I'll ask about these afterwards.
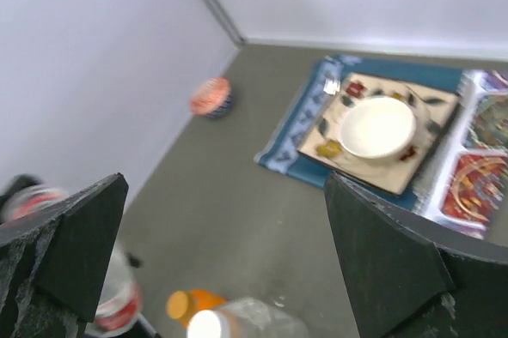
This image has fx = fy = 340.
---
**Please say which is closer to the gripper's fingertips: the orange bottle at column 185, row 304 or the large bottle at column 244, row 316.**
the large bottle

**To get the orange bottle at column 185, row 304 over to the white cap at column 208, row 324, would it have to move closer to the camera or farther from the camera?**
closer

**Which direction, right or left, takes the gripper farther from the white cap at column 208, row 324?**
right

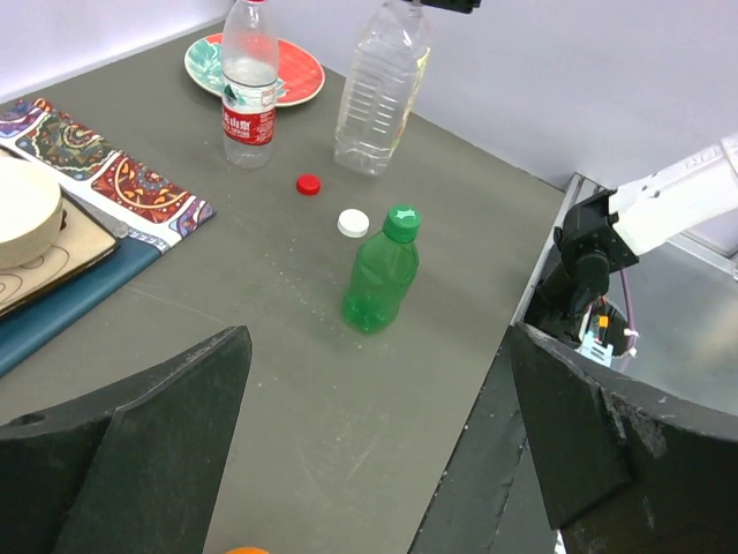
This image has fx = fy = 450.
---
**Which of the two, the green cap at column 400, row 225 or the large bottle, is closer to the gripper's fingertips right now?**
the green cap

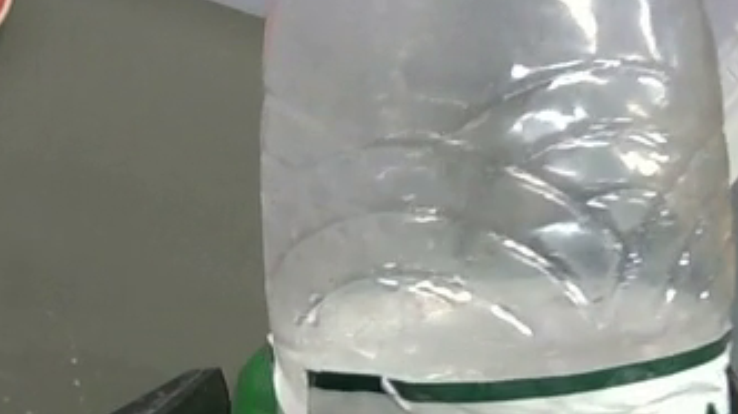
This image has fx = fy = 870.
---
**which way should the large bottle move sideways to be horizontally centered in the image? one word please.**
left

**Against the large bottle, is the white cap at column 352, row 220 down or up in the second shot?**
down

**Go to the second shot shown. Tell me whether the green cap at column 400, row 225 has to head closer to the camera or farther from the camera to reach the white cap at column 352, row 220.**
farther

